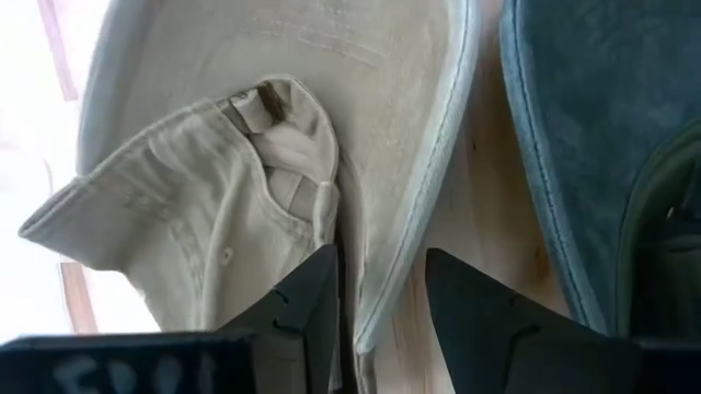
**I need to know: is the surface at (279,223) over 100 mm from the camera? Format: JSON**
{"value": true}

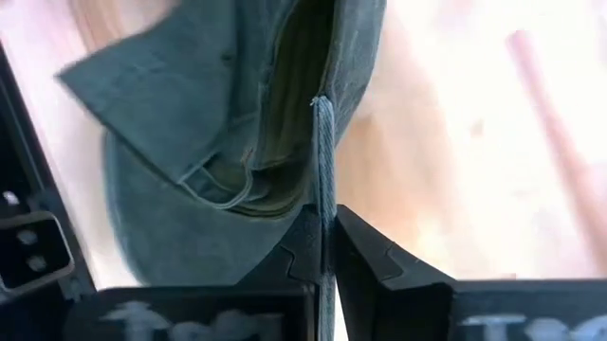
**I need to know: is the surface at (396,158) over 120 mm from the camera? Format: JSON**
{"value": true}

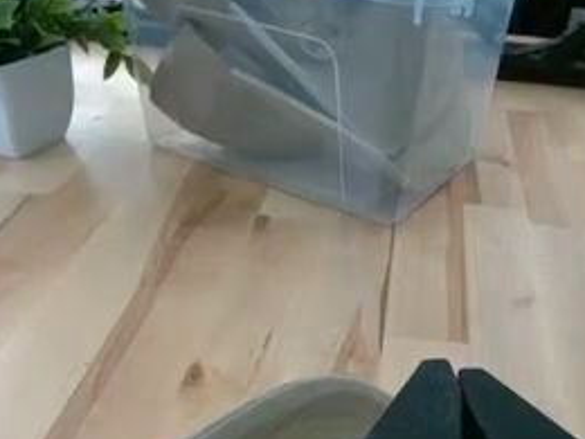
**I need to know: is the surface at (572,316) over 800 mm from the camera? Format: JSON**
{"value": false}

